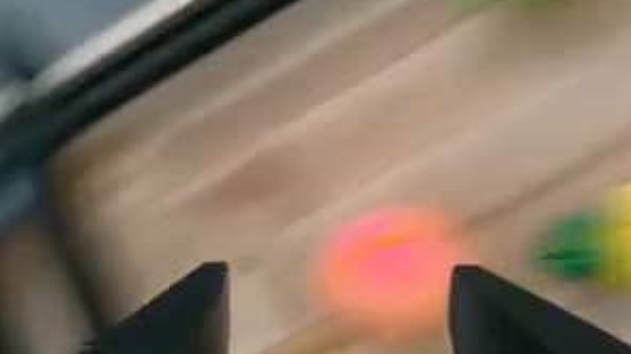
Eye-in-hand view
(1) depth of the pink fruit near [387, 267]
Solution: 295 mm
(2) Estimate depth: the spot at [563, 151].
Solution: 308 mm
(3) Given the spot at [31, 74] and the spot at [421, 237], return the one closer to the camera.
Solution: The spot at [421, 237]
(4) How much distance separates the camera from the spot at [565, 20]?
Solution: 316 mm
(5) depth from camera for the spot at [318, 52]
Solution: 335 mm
(6) Tell me the distance from the viewpoint to the spot at [222, 86].
Solution: 342 mm
(7) Along the viewing direction, how far away is the spot at [303, 219]?
Solution: 325 mm
